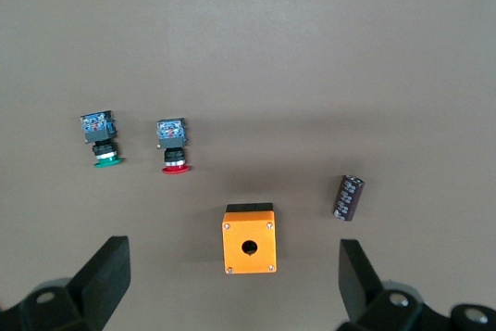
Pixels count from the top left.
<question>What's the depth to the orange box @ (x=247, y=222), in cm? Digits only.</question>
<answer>49.3</answer>
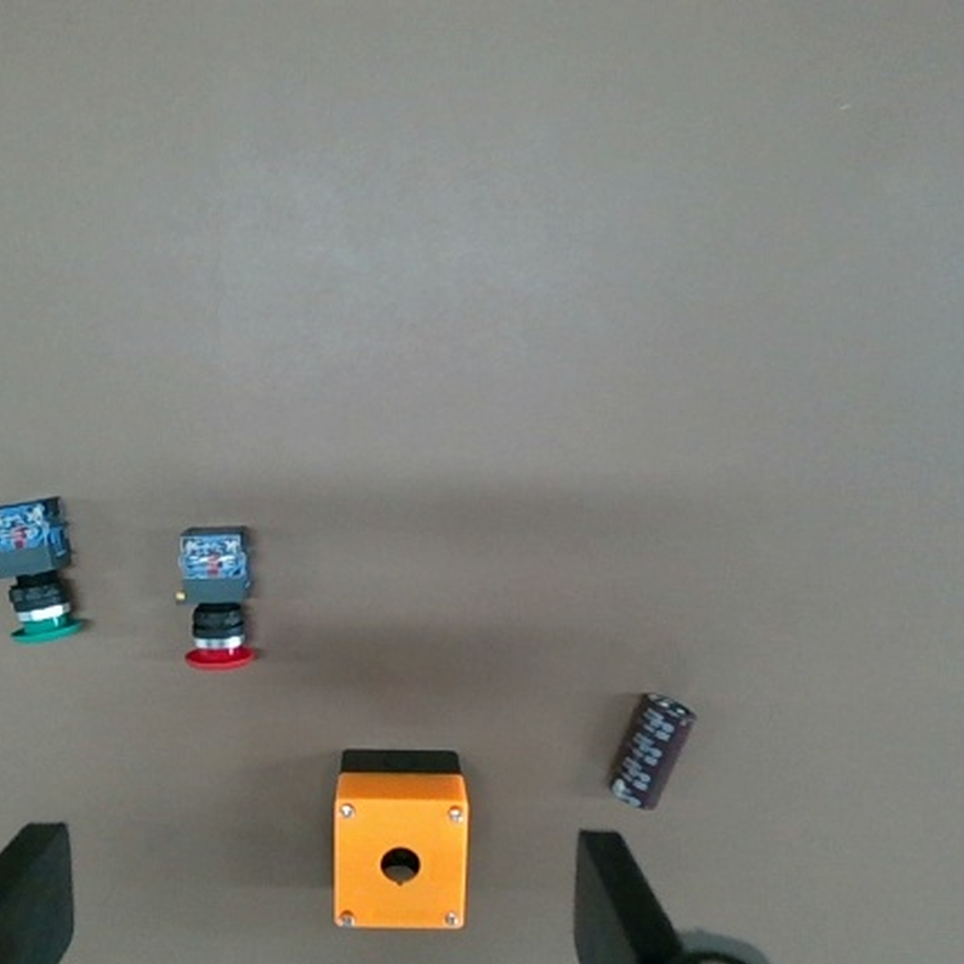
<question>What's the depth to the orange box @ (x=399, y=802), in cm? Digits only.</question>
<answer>46.7</answer>
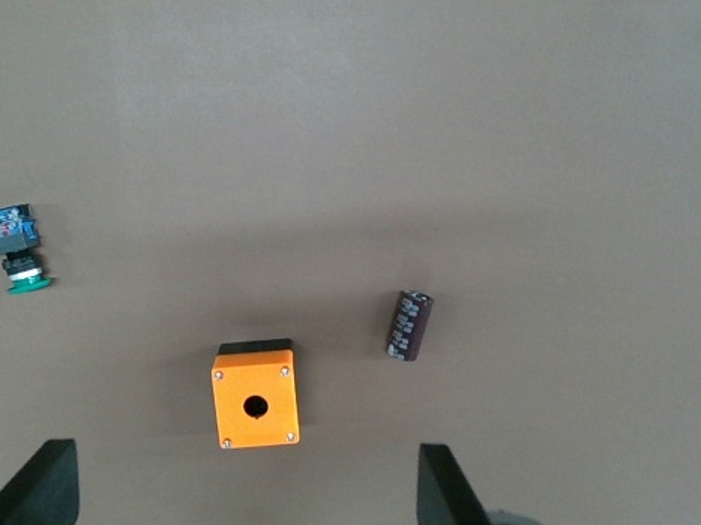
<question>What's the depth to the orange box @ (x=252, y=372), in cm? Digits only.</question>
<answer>51.4</answer>
